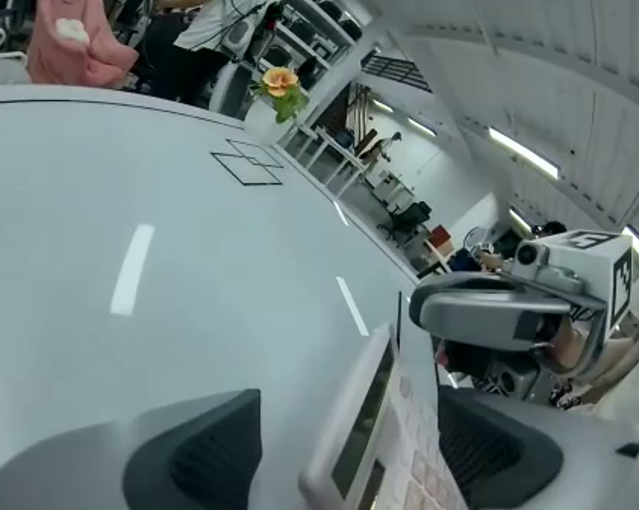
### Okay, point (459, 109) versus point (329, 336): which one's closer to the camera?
Point (329, 336)

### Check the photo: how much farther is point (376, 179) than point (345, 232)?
498.3 cm

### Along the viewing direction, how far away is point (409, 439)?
10.4 cm

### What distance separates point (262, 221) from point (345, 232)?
18.4 cm

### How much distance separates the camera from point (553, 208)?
291.1 cm

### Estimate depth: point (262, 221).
23.2 cm

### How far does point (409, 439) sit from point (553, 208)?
508.9 cm

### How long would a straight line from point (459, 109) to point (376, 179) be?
240.7 cm

